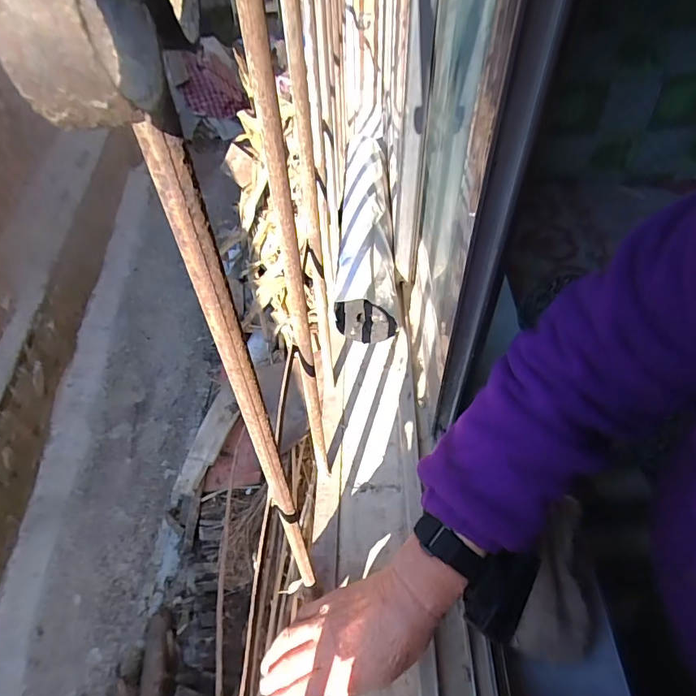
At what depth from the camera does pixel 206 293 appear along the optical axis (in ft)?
0.482

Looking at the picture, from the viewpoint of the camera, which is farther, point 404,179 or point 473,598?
point 404,179

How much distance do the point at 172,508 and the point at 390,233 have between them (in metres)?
1.765

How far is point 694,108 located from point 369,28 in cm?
106.5

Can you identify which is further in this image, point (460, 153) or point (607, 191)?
point (607, 191)

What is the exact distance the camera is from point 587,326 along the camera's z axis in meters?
0.298

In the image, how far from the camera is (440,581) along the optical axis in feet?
1.080

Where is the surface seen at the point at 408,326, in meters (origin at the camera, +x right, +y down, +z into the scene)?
(0.089, -0.029, 0.654)

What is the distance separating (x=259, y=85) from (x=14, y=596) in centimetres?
241.0

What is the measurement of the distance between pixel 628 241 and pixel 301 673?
0.397 m

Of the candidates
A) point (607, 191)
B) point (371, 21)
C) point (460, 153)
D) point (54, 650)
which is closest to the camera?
point (460, 153)

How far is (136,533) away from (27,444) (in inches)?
26.91

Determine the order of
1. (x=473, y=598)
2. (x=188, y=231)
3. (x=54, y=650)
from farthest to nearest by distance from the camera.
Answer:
(x=54, y=650) > (x=473, y=598) > (x=188, y=231)

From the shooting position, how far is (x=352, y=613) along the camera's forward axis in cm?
34.9

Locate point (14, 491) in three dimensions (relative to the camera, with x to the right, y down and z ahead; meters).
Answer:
(-1.470, 0.640, 2.049)

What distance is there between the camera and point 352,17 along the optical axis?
3.463ft

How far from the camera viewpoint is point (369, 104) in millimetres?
1208

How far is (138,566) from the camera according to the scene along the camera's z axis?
1979mm

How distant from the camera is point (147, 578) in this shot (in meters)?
1.834

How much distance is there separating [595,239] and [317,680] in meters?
1.450

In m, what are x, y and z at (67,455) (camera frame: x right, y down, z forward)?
(-1.403, 0.544, 2.330)

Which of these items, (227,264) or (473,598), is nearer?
(473,598)

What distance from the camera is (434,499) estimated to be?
0.341 m
